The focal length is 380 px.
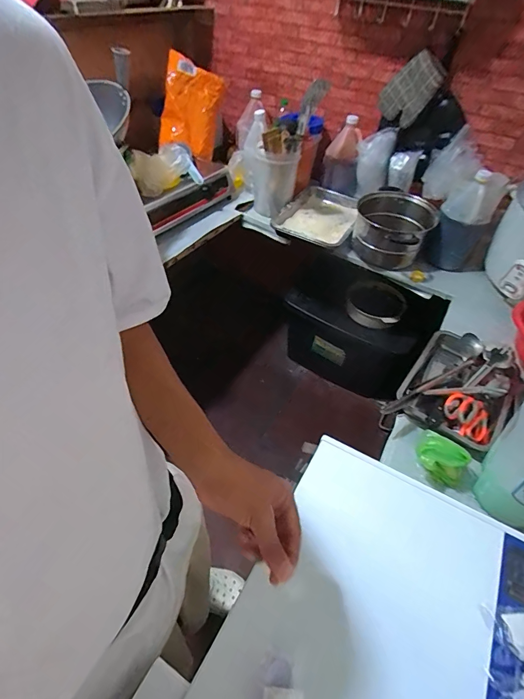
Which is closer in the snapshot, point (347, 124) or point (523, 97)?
point (523, 97)

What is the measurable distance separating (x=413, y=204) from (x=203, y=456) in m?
1.177

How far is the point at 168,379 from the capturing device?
402 millimetres

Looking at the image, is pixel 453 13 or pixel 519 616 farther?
pixel 453 13

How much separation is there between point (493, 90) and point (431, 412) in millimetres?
1057

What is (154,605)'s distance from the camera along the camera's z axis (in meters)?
0.437

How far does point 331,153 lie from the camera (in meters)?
1.438

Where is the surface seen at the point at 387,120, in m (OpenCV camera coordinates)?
(0.444, -0.809, 1.330)

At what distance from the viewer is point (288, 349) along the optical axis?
5.800ft

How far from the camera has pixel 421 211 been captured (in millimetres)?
1229

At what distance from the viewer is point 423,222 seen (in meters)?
1.225

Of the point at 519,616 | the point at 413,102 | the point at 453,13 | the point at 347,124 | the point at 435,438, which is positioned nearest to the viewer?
the point at 519,616

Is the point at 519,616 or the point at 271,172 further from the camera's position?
the point at 271,172

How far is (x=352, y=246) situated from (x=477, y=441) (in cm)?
77.3

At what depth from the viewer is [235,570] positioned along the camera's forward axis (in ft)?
3.890

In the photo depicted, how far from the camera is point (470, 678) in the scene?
407 mm

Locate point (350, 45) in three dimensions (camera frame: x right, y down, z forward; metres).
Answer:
(0.292, -0.998, 1.235)

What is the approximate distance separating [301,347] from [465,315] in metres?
0.725

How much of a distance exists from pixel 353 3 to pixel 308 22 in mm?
149

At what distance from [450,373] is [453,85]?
1.126 metres

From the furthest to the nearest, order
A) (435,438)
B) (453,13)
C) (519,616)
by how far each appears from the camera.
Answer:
(453,13)
(435,438)
(519,616)

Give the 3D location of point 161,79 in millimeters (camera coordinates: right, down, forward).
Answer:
(-361, -972, 1353)

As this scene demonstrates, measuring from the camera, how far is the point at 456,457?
2.261 feet
